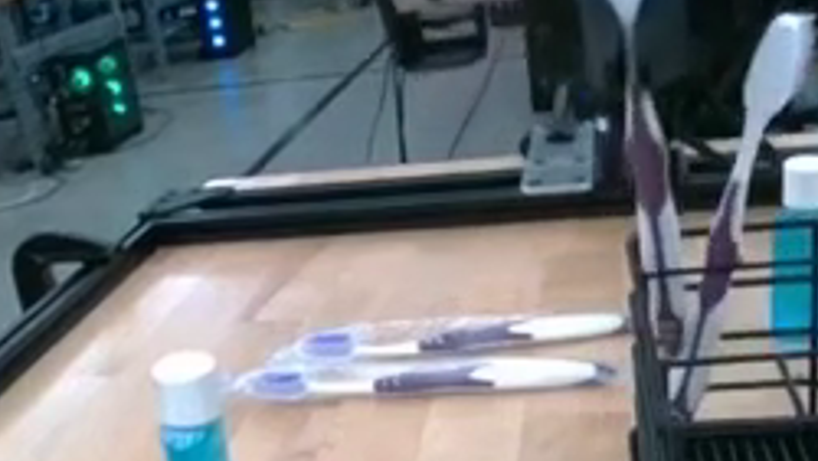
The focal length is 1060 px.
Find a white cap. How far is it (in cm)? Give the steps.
Location: (184, 371)
Edge pixels: (182, 351), (198, 428)
Size in the image = sqrt((198 - 182)**2 + (428 - 351)**2) = 79 px
Actual size ~ 2.9 cm
Depth = focal length * actual size / size in the image = 1060 * 2.9 / 79 = 38.9 cm
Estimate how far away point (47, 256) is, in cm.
74.8
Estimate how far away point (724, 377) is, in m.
0.51
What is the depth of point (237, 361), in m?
0.60
